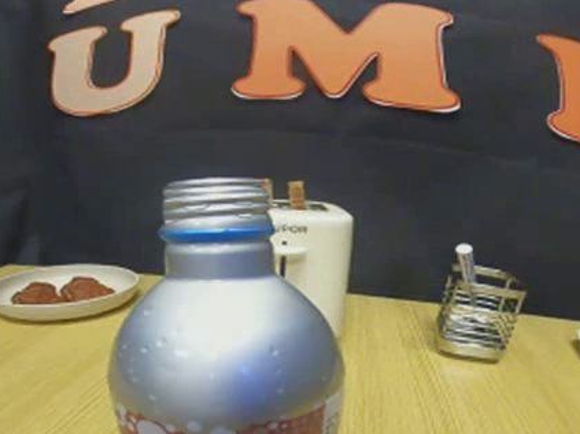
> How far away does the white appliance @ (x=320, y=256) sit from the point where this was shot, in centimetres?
Around 47.4 cm.
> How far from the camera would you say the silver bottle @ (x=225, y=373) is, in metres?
I'd estimate 0.094 m.
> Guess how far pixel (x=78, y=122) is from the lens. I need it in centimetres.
Somewhere near 82.1 cm.
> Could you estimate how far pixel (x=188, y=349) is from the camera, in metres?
0.097 m.
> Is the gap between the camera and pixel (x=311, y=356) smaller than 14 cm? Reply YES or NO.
YES
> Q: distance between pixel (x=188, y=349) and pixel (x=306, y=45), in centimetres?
Approximately 73.9 cm.
